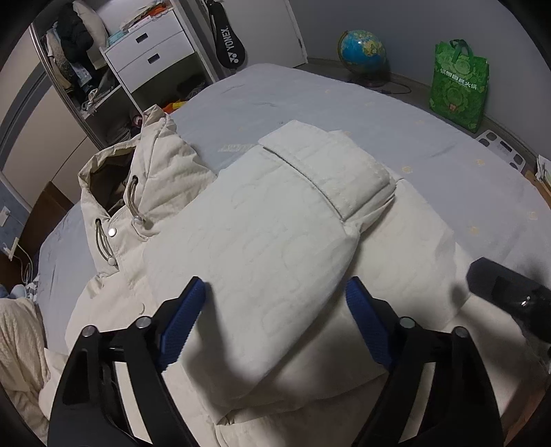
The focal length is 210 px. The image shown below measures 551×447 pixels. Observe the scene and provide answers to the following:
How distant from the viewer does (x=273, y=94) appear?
460 millimetres

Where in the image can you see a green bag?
[460, 84]

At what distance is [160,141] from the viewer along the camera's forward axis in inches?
9.67

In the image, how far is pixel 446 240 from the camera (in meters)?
0.115

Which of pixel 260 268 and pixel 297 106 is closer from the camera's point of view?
pixel 260 268

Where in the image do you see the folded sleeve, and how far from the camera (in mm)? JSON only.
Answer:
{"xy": [276, 220], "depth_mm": 128}

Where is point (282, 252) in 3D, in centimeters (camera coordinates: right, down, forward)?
(0.4, 1.5, 11.8)

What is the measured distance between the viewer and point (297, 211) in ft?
0.415

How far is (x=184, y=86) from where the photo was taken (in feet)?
4.508

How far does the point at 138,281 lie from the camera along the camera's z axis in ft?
0.729

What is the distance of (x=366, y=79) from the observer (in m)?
1.108

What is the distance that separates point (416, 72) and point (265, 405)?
1608 mm

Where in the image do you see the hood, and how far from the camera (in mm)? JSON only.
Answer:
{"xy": [138, 165], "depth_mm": 235}

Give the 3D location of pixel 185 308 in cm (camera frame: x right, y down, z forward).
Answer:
(-4.1, 3.8, 8.5)

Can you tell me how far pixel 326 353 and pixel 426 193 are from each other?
19.4 centimetres

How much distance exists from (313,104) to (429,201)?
0.303 metres

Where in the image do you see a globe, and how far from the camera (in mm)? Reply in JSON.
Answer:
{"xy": [362, 52], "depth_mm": 830}

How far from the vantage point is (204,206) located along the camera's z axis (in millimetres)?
157

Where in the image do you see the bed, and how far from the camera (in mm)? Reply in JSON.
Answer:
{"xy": [310, 93], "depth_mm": 411}

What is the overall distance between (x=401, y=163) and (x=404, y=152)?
0.026 meters

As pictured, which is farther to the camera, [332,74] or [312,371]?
[332,74]

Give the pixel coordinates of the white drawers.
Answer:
(152, 52)
